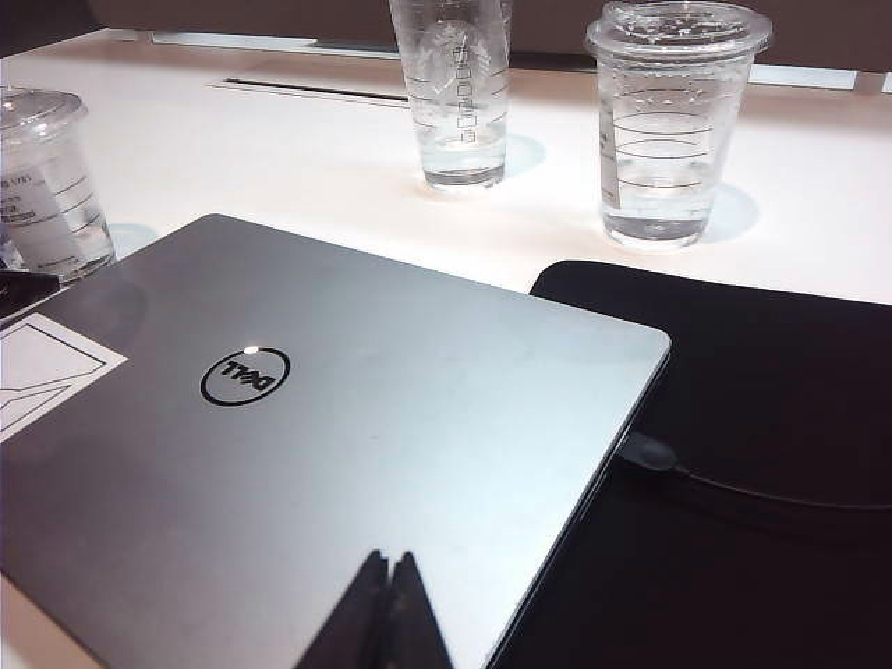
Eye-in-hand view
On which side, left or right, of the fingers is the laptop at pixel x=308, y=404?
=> For the laptop at pixel x=308, y=404, it's left.
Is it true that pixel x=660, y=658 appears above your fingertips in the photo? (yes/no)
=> No.
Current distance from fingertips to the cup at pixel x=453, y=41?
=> Distance is 0.388 m.
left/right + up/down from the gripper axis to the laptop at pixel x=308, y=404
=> The gripper should go 0.057 m left and 0.089 m down.
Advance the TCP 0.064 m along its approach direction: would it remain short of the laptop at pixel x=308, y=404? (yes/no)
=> yes
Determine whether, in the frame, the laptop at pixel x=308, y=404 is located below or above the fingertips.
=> In the frame, the laptop at pixel x=308, y=404 is above the fingertips.
